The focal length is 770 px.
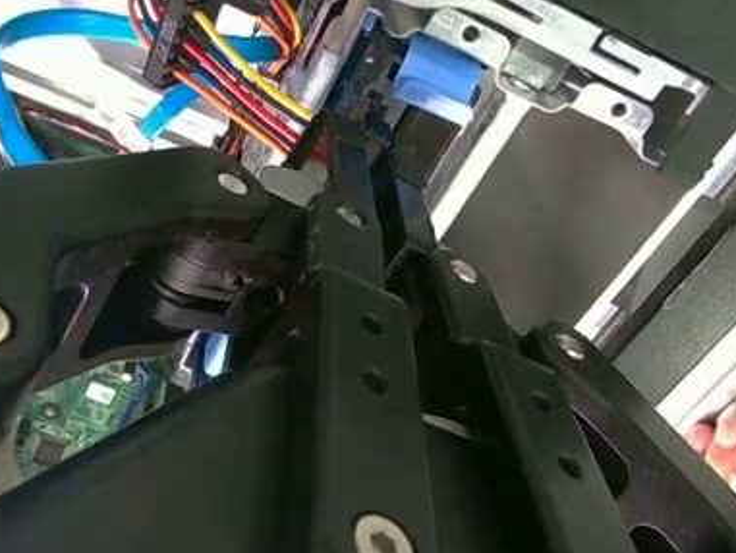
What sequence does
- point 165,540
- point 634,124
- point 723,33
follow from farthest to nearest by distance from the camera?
1. point 634,124
2. point 723,33
3. point 165,540

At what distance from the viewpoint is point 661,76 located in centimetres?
14.5

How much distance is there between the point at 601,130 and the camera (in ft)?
0.762

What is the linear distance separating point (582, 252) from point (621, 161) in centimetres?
2.7

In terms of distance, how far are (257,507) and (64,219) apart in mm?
39

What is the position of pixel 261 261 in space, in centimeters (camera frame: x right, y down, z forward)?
(-1.5, -0.2, 11.0)

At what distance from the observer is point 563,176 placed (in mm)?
246

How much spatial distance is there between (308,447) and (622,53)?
105 mm

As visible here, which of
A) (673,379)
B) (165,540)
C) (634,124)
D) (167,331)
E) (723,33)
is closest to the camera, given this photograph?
(165,540)

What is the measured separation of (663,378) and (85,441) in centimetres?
32.1

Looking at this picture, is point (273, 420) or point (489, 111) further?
point (489, 111)

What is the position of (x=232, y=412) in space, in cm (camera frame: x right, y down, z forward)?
(-1.4, 1.4, 7.9)

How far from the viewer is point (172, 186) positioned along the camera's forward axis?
0.100 metres

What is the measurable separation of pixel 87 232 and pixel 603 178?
16.7 cm

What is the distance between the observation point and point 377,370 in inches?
3.31

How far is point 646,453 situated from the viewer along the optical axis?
10.7cm

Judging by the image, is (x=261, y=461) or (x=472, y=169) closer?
(x=261, y=461)

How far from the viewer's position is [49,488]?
0.203 feet

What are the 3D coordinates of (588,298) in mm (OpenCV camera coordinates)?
(52, 5, 187)

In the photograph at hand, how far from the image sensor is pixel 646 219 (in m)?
0.178

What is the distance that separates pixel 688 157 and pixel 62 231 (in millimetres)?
122

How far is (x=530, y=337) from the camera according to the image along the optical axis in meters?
0.122

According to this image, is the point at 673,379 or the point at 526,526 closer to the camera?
the point at 526,526
